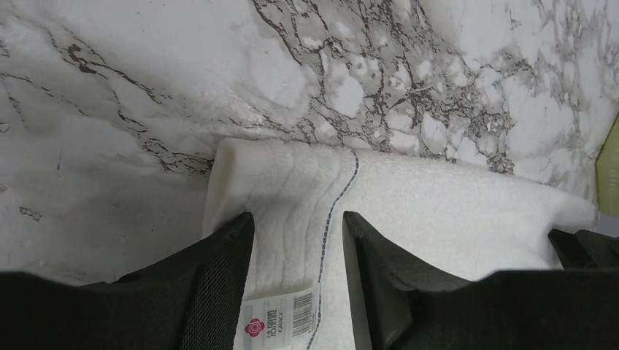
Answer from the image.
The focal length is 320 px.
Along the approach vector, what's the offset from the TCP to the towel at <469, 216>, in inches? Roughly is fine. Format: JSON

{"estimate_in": 3}

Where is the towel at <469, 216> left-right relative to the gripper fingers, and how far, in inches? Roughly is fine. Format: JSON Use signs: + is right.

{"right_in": 6}

